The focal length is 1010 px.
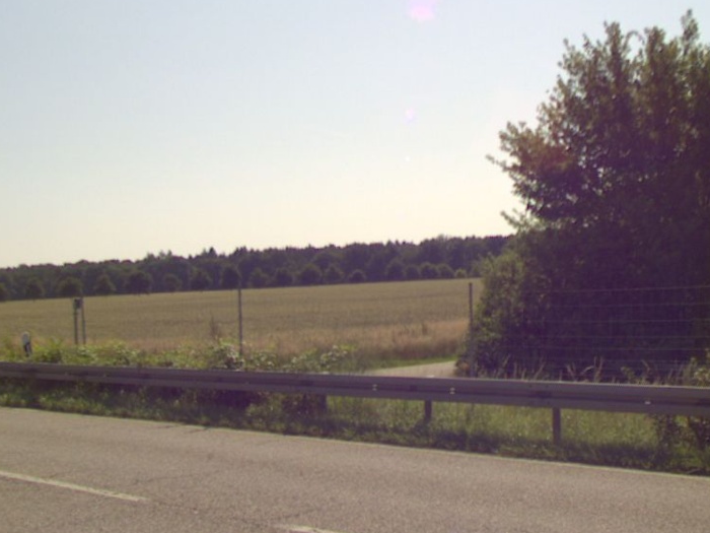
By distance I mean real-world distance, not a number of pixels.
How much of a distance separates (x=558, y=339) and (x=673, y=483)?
1032cm

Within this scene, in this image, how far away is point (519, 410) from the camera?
12.7 meters

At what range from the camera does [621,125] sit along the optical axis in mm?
20883

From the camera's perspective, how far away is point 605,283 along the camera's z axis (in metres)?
19.7

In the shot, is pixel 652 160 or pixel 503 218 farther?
pixel 503 218

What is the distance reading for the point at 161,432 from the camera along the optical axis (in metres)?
14.7

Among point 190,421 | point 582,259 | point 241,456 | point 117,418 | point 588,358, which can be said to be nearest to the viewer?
point 241,456

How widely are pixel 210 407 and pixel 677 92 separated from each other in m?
11.1

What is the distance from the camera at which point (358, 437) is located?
42.4 feet

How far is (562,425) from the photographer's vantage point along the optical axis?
39.6 ft

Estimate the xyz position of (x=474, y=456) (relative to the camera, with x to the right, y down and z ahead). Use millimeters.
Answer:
(1369, 2111, 11455)

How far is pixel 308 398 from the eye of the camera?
14.8m

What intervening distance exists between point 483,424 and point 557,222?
8.77m

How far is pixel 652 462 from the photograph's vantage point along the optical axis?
10.0 m

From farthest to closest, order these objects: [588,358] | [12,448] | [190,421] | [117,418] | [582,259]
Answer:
[582,259] > [588,358] > [117,418] > [190,421] > [12,448]

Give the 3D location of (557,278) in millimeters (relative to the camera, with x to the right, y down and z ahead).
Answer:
(4183, 244, 20755)

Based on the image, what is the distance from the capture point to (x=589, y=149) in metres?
21.3

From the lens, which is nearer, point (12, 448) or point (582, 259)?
point (12, 448)

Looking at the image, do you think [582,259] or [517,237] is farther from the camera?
[517,237]

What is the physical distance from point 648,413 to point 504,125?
40.2 ft

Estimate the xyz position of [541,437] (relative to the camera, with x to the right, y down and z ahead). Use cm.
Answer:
(221, 196, 1184)

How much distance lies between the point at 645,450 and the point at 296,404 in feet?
19.3

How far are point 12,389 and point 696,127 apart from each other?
14431 mm
